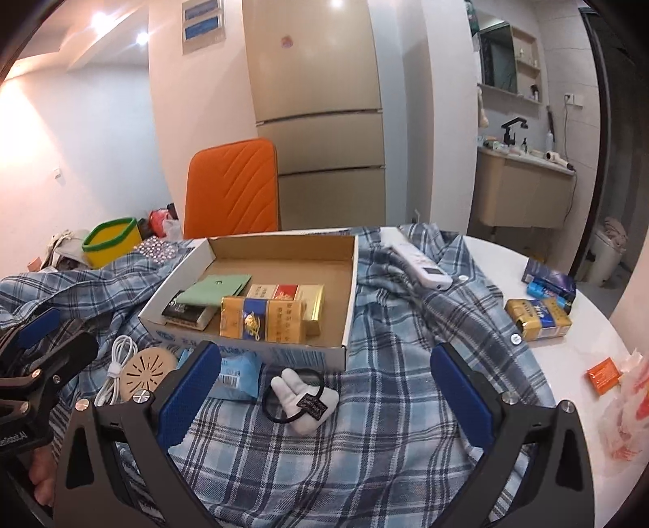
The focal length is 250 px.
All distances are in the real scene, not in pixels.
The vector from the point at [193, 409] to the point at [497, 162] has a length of 1.4 m.
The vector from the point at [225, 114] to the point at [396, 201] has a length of 1.3 m.
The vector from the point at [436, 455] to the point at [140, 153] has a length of 3.6 m.
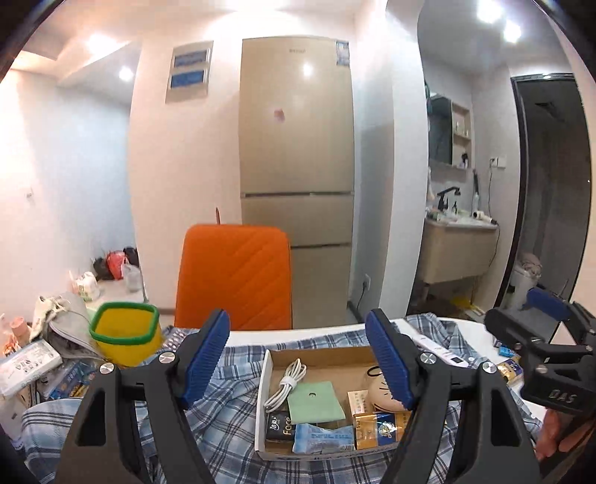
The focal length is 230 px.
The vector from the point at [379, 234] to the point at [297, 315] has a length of 0.7 m.
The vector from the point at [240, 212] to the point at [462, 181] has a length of 1.9 m.
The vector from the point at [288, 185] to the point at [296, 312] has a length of 0.6 m.
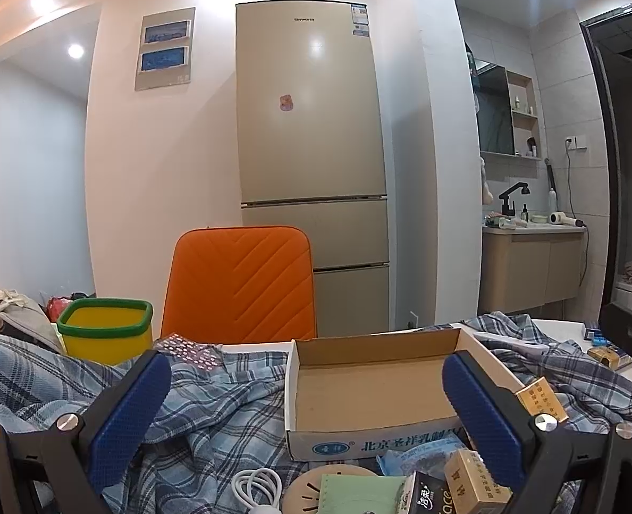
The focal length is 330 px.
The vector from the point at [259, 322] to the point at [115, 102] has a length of 1.6 m.
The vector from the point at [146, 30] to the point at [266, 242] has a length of 1.7 m.
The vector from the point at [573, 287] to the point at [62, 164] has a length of 4.4 m.
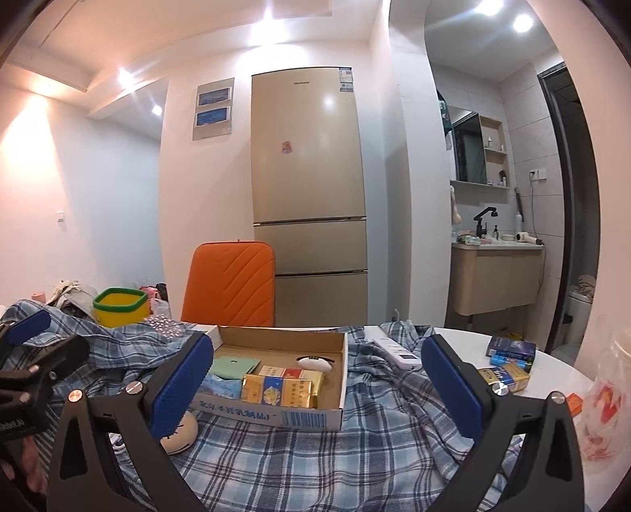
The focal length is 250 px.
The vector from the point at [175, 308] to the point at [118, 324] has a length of 1.6 m.
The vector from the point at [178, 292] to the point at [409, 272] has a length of 1.7 m.
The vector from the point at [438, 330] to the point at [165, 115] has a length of 2.3 m.
